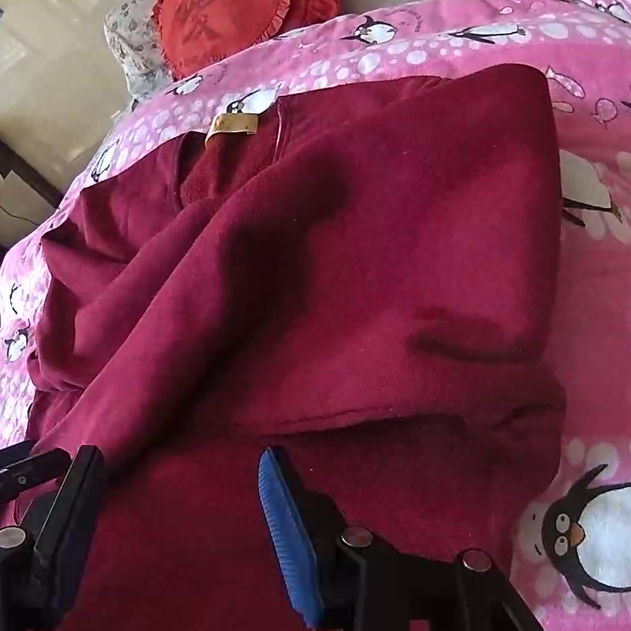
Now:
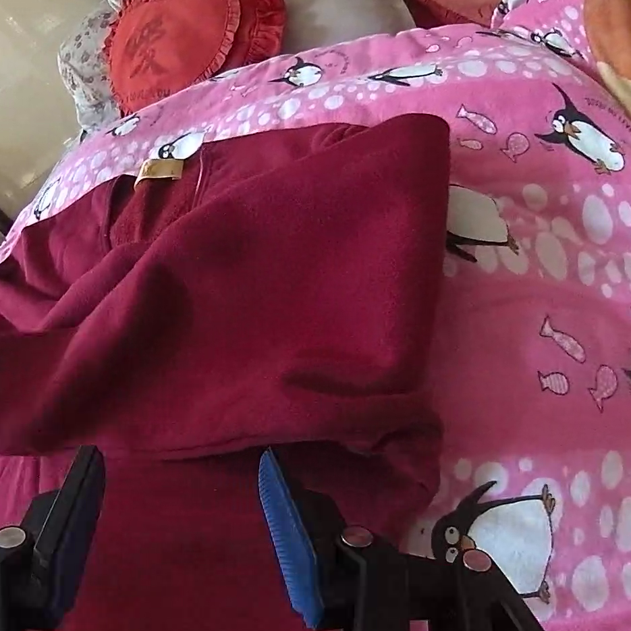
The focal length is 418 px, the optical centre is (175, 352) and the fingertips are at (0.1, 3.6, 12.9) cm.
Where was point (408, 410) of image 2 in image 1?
[535, 382]
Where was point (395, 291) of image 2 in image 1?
[519, 248]
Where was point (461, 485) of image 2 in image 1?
[573, 468]
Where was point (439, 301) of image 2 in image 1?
[559, 263]
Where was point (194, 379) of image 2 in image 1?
[289, 346]
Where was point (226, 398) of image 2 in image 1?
[327, 366]
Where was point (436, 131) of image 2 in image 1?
[541, 83]
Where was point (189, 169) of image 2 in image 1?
[265, 124]
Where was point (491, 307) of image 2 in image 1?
[597, 277]
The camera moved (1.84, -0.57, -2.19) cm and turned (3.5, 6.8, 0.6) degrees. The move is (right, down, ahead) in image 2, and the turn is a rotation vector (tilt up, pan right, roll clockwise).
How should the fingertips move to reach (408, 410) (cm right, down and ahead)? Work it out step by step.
In image 1: (535, 382)
Lens distortion: too large to triangulate
Depth ~ 12.9 cm
Right of the camera ~ 8.2 cm
Down from the camera ~ 2.0 cm
From the fingertips = (right, down, depth) - fingertips = (8.2, 2.0, 12.9) - (0.1, 3.6, 12.9) = (8.1, -1.6, 0.0) cm
Between the fingers? no
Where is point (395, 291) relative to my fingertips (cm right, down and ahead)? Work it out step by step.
In image 1: (519, 248)
Lens distortion: too large to triangulate
Depth ~ 13.7 cm
Right of the camera ~ 8.1 cm
Down from the camera ~ -2.3 cm
From the fingertips = (right, down, depth) - fingertips = (8.1, -2.3, 13.7) - (0.1, 3.6, 12.9) = (8.0, -5.9, 0.8) cm
Between the fingers? no
